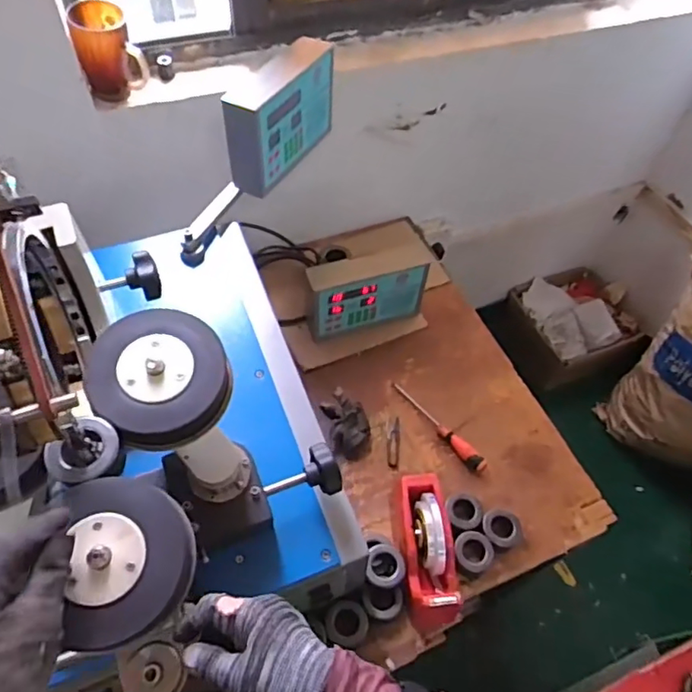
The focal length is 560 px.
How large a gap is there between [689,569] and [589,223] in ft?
3.26

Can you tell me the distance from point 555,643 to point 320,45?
1.37m

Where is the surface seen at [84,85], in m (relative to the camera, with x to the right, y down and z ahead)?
(-0.389, -0.387, 0.830)

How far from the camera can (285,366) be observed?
2.657ft

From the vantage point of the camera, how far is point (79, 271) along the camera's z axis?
2.159 feet

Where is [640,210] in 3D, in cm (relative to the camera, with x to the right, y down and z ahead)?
(86.9, -40.0, 164.7)

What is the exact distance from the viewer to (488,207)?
4.699 feet

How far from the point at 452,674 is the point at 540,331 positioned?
95.8 centimetres

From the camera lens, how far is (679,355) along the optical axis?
1434mm

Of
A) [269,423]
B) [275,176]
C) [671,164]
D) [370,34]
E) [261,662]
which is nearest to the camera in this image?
[261,662]

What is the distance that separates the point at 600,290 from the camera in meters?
1.82

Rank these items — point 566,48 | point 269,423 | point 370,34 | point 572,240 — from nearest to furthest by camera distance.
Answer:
point 269,423
point 370,34
point 566,48
point 572,240

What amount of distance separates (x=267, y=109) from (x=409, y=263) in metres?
0.38

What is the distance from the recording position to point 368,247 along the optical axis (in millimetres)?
1159

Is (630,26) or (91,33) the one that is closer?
(91,33)

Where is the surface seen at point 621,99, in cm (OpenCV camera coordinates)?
(66.2, -59.2, 134.1)

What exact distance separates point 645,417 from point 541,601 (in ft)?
1.94

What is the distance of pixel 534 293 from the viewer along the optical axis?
177.4 centimetres

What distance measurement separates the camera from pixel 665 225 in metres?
1.58

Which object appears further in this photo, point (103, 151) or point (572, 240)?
point (572, 240)

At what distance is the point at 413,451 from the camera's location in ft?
3.21

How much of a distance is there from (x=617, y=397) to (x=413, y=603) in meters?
1.12

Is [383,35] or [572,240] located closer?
[383,35]
